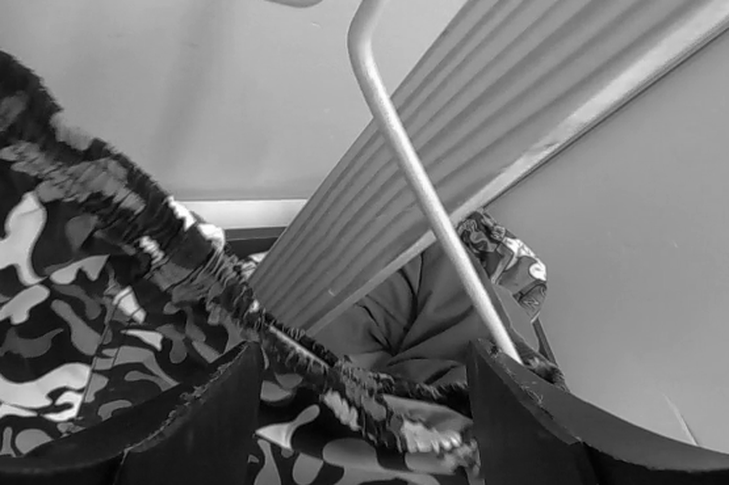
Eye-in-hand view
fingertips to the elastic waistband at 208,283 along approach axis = 2.2 cm
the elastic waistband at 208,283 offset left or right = 4.9 cm left
